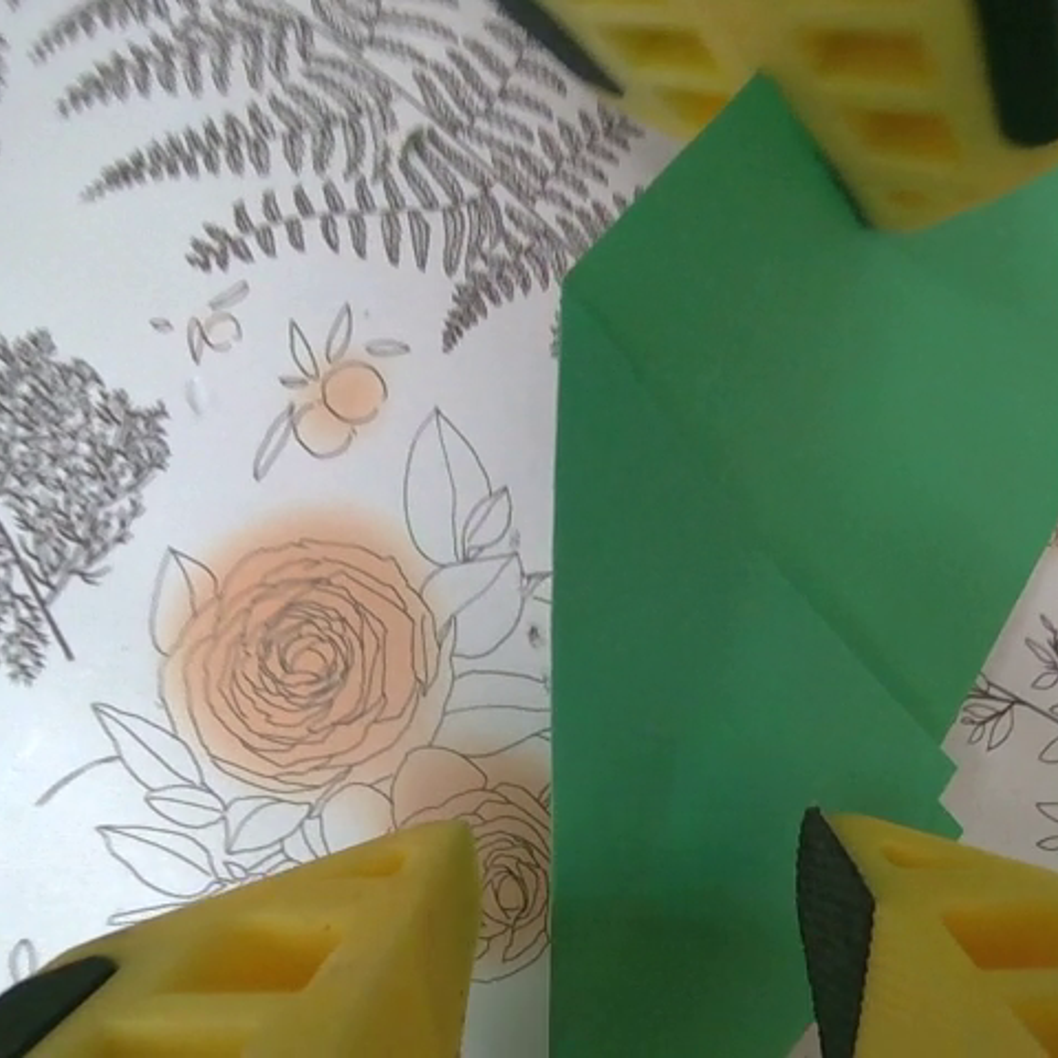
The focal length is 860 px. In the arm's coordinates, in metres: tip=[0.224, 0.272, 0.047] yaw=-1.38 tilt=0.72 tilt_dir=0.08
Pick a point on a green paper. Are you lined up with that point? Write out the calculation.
Green paper: at (900, 397)
Where the gripper would land if lowered vertically: (620, 835)
Error right in the picture ≈ 0.036 m
Error up in the picture ≈ 0.057 m
Picture right, in the arm's axes = (cos(yaw), sin(yaw)) = (cos(-1.38), sin(-1.38)) = (0.190, -0.982)
Picture up, in the arm's axes = (-sin(yaw), cos(yaw)) = (0.982, 0.190)
Move = error right · picture right + error up · picture up = 0.036 · (0.190, -0.982) + 0.057 · (0.982, 0.190) = (0.063, -0.025) m
Goal = tip + move = (0.224, 0.272) + (0.063, -0.025) = (0.287, 0.247) m
Distance to move = √(0.063² + (-0.025)²) = 0.068 m
Lined up (within 0.02 m)? 0.068 ≥ 0.02, so no
